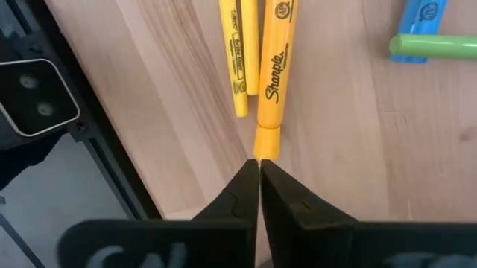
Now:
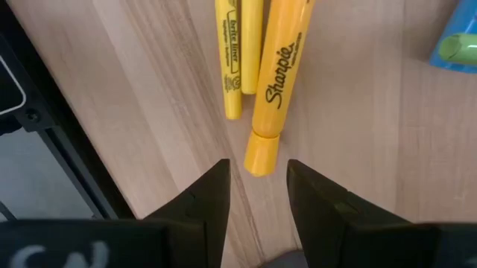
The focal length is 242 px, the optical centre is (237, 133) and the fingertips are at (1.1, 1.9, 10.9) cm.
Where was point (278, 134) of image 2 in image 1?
[278, 125]
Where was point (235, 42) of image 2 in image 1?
[240, 56]
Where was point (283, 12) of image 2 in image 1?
[273, 29]
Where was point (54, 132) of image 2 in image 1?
[97, 140]
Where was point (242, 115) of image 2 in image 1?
[249, 113]
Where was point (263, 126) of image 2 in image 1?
[266, 120]
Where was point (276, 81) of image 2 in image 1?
[272, 81]
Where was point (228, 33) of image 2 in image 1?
[234, 49]
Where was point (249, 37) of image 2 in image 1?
[249, 50]
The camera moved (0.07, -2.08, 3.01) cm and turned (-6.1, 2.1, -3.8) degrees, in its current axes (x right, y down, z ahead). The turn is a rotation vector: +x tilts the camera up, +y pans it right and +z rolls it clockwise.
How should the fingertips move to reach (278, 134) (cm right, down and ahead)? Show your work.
In image 1: (278, 125)
Lens distortion: small
Without the rotation = (278, 125) rotated by (6.1, -2.1, 3.8) degrees = (271, 102)
Parallax in y = 102 - 134 = -32 px
Pixels from centre = 102 - 133 = -31 px
Depth = (focal length * move down - pixels from centre * move ahead) / parallax = (242 * (-2.08) - (-31) * 3.01) / (-32) = (-503.36 - (-93.31)) / (-32) = -410.05 / (-32) = 12.8 cm
Right of the camera = (x - centre x) * depth / focal length = (278 - 237) * 12.8 / 242 = 2.2 cm
Down from the camera = (y - centre y) * depth / focal length = (134 - 133) * 12.8 / 242 = 0.1 cm
From the fingertips = (right, down, depth) - fingertips = (2.2, 0.1, 12.8) - (1.1, 1.9, 10.9) = (1.1, -1.8, 1.9) cm
Between the fingers? no
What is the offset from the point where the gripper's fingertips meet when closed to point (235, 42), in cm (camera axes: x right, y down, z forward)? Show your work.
In image 1: (240, 56)
Lens distortion: small, but the parallax is too slight for a reliable depth
Depth by eye ≈ 11.3 cm
Right of the camera = (x - centre x) * depth / focal length = (235 - 237) * 11.3 / 242 = -0.1 cm
Down from the camera = (y - centre y) * depth / focal length = (42 - 133) * 11.3 / 242 = -4.2 cm
From the fingertips = (right, down, depth) - fingertips = (-0.1, -4.2, 11.3) - (1.1, 1.9, 10.9) = (-1.2, -6.1, 0.4) cm
Between the fingers? no
